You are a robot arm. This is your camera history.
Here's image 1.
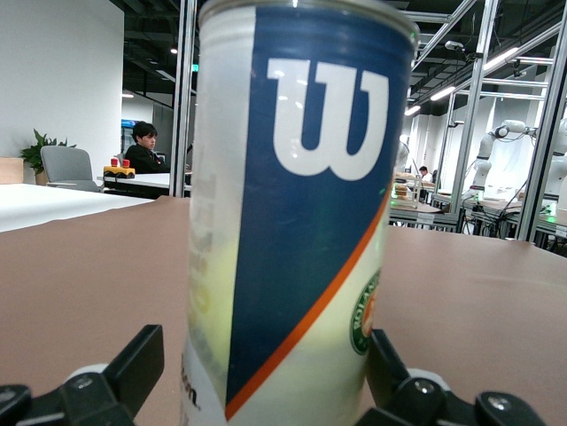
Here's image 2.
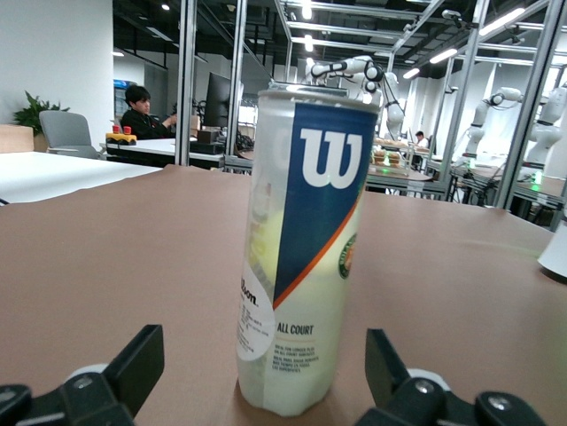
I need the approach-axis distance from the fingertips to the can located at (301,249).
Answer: 1.5 in
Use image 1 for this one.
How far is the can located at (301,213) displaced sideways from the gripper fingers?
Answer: right by 0.6 in
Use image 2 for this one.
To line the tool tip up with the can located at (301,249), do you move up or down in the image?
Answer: up
